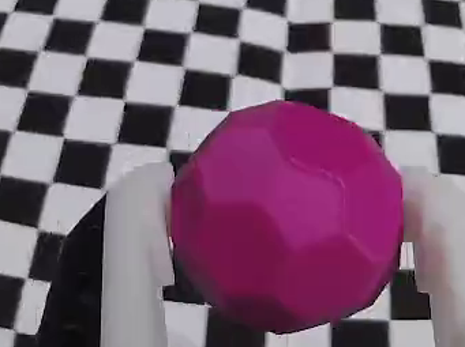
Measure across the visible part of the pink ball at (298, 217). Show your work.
Real size ≈ 3.7 cm
Endpoints: (171, 217), (401, 217)
Apparent size = 401 − 171 = 230 px
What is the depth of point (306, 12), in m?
0.334
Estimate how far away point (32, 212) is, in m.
0.233
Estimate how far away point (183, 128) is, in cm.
27.1
